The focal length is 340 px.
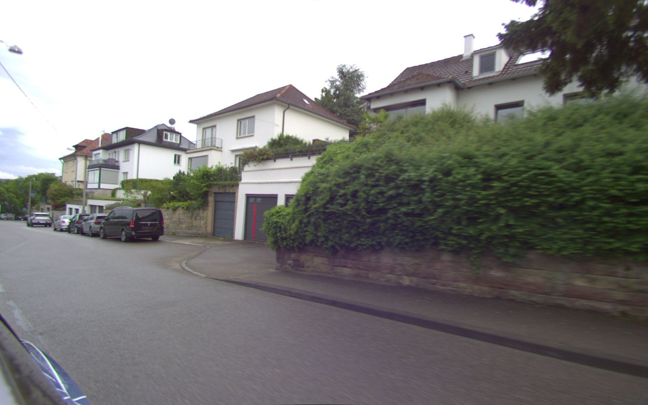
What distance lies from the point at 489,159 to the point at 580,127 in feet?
4.66

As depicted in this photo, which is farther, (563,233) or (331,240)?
(331,240)

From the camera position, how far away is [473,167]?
205 inches

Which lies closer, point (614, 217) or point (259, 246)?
point (614, 217)

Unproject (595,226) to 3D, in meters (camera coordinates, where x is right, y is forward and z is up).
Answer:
(3.55, 4.32, -0.32)

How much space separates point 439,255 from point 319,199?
260 cm

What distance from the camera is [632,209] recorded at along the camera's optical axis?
4000 millimetres

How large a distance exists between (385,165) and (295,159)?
35.3ft

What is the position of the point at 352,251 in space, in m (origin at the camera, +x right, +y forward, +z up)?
(0.68, 6.91, -1.01)

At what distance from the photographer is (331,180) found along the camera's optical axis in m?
7.13

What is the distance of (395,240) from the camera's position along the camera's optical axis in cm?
611

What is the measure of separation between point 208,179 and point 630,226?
2056cm

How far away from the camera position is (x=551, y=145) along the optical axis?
4.69 metres

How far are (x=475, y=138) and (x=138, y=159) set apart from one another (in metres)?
48.5

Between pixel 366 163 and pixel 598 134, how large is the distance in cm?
345

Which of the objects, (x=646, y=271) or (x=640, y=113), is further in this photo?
(x=640, y=113)

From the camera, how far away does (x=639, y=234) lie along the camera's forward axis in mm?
4115

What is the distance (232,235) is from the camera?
64.9 ft

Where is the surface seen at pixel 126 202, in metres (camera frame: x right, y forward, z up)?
(-19.24, 33.68, -0.08)

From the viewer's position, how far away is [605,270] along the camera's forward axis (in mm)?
4302

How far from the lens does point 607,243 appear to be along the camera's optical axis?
4.22 metres

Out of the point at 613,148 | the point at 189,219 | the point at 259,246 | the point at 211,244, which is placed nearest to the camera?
the point at 613,148

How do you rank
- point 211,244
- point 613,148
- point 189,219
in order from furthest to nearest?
point 189,219, point 211,244, point 613,148
